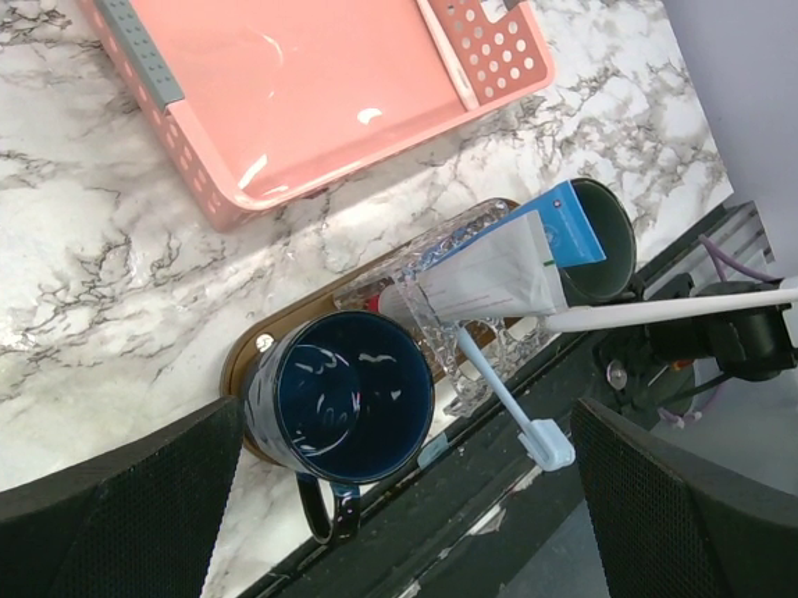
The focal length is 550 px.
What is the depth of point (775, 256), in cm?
76.8
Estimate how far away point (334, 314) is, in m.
0.273
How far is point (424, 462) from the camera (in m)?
0.431
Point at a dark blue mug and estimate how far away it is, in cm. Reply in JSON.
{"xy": [338, 392], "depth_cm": 34.9}
